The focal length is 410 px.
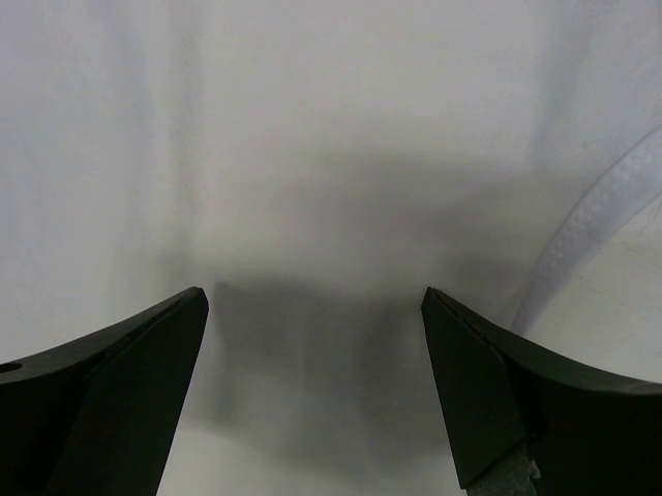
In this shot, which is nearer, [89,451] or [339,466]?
[89,451]

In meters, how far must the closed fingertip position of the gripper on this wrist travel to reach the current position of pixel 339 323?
0.016

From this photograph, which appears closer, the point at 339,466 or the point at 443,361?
the point at 443,361

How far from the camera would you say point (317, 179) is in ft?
0.480

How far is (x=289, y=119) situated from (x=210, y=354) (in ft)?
0.325

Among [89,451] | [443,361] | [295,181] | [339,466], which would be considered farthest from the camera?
[339,466]

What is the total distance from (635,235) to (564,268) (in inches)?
0.99

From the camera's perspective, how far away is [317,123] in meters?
0.142

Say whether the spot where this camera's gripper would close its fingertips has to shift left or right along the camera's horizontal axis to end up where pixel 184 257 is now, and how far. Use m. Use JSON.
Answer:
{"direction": "left", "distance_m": 0.052}

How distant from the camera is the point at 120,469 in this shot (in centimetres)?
9.1

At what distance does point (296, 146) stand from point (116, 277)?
9.2 cm

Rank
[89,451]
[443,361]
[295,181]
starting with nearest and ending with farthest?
[89,451], [443,361], [295,181]

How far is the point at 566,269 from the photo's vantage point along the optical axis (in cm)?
14.2

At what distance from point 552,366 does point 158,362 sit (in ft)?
0.314

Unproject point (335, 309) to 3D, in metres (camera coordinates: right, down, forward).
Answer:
(0.002, 0.021, 0.156)

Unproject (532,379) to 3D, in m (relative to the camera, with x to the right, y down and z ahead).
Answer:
(0.036, 0.023, 0.072)

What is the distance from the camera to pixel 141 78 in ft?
0.480

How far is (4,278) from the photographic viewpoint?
17.2 cm

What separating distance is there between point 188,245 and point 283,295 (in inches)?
1.65

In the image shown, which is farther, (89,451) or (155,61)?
(155,61)

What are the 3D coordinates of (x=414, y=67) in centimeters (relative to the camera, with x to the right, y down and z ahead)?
(2.8, -6.2, 13.4)

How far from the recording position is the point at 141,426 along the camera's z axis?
0.328ft

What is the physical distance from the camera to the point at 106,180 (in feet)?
0.514

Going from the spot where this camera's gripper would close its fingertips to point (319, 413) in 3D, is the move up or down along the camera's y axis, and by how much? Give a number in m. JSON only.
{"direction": "down", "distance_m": 0.049}

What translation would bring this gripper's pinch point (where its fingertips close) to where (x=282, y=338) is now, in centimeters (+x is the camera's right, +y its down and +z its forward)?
(-1.3, 1.7, 1.2)

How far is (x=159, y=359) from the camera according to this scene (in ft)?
0.361

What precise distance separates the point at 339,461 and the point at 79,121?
0.563ft
